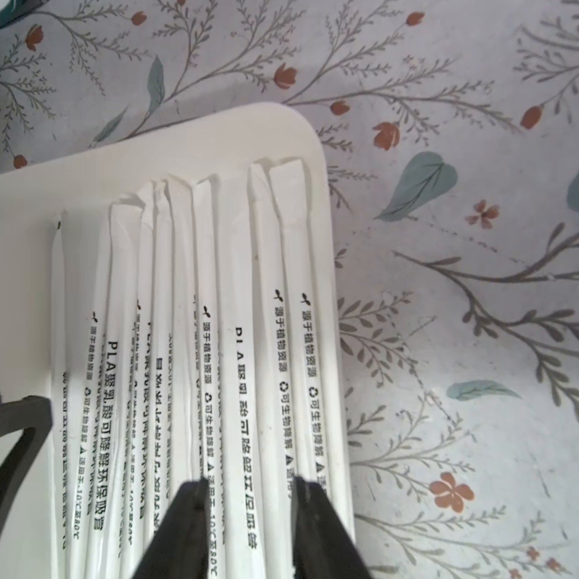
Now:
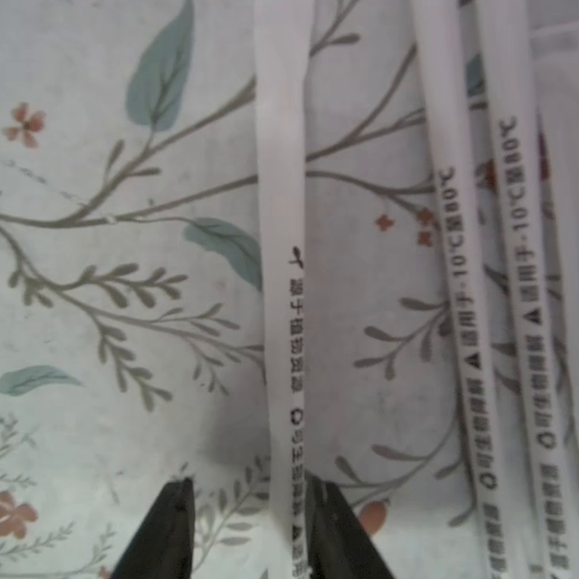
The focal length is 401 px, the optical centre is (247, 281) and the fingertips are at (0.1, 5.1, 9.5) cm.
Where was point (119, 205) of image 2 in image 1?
[558, 267]
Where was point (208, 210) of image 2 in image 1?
out of view
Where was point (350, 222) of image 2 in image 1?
out of view
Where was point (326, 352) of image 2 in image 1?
out of view
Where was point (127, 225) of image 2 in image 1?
[565, 281]
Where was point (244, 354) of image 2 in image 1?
out of view
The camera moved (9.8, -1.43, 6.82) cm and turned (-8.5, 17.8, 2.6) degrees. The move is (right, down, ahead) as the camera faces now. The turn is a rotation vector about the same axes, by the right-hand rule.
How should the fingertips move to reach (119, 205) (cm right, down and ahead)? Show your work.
Match in image 1: (558, 267)
Lens distortion: small
With the camera's turn undone = (558, 267) rotated by (8.5, -17.8, -2.6) degrees = (394, 204)
Shift in x = 394 − 119 = 275 px
Pixels from centre = 394 − 247 = 147 px
Depth = (focal length × move right − pixels from centre × move ahead) ÷ shift = (401 × 9.8 − 147 × 6.82) ÷ 275 = (3929.8 − 1002.54) ÷ 275 = 2927.26 ÷ 275 = 10.6 cm
Right of the camera = (x − centre x) × depth ÷ focal length = (119 − 247) × 10.6 ÷ 401 = -3.4 cm
Down from the camera = (y − centre y) × depth ÷ focal length = (205 − 281) × 10.6 ÷ 401 = -2.0 cm
From the fingertips = (right, down, depth) − fingertips = (-3.4, -2.0, 10.6) − (0.1, 5.1, 9.5) = (-3.5, -7.1, 1.1) cm
Would closing now pinch that exact spot? no
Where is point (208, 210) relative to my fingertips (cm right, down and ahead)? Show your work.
Match in image 1: out of view, so can't triangulate
Depth ≈ 10.4 cm
Right of the camera = (x − centre x) × depth ÷ focal length = (208 − 247) × 10.4 ÷ 401 = -1.0 cm
Down from the camera = (y − centre y) × depth ÷ focal length = (210 − 281) × 10.4 ÷ 401 = -1.8 cm
From the fingertips = (right, down, depth) − fingertips = (-1.0, -1.8, 10.4) − (0.1, 5.1, 9.5) = (-1.1, -6.9, 0.9) cm
Would closing now pinch that exact spot? no
